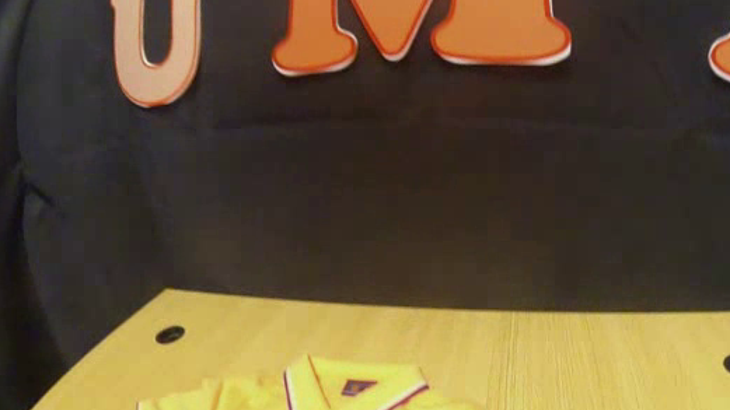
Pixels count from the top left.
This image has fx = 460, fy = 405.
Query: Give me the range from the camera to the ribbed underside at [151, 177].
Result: This photo doesn't show any ribbed underside.
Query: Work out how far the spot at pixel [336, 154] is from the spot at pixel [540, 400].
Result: About 399 mm.
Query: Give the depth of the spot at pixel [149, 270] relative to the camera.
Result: About 798 mm.
